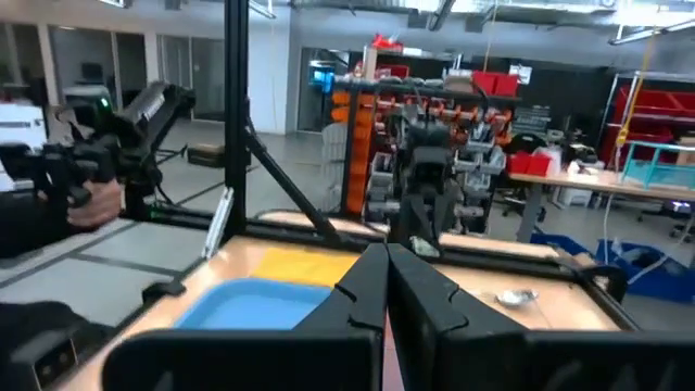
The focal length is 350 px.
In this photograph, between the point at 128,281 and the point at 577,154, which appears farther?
the point at 577,154

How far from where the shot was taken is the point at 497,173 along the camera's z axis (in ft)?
7.00

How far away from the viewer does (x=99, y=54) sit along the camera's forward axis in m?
4.25

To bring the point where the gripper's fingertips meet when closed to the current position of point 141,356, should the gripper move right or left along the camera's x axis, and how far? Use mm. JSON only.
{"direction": "left", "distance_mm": 31}

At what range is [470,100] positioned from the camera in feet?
6.95

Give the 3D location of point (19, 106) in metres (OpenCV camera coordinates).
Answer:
(-2.546, -0.698, 2.688)

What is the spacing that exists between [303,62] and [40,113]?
2.88 meters

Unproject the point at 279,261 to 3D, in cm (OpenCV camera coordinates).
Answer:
(-13.0, 12.0, 66.2)

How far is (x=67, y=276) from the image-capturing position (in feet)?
6.11

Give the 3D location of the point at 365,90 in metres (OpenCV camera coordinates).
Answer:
(0.116, -0.744, 2.452)

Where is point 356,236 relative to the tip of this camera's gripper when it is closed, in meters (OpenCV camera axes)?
(0.007, 0.066, 0.658)

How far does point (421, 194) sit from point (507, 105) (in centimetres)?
187.1

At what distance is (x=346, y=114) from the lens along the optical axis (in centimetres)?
261.7

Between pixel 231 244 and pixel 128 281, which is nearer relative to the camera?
pixel 231 244

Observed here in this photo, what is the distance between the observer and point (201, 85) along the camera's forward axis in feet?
14.73

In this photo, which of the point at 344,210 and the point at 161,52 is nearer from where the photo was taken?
the point at 344,210

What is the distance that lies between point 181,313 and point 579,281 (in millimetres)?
723

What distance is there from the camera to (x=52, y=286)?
1769 millimetres

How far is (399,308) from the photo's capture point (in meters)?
0.08

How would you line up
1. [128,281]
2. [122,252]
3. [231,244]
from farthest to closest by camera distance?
1. [122,252]
2. [128,281]
3. [231,244]

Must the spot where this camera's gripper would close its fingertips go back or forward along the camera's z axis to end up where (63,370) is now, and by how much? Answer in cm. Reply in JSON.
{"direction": "forward", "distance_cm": 25.8}

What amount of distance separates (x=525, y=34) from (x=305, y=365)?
510.7cm

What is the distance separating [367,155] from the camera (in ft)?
8.50

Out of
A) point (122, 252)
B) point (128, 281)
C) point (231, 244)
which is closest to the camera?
point (231, 244)

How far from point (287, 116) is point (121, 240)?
290.8cm

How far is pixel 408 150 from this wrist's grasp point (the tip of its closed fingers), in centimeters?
46.4

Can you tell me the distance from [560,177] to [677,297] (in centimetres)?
118.6
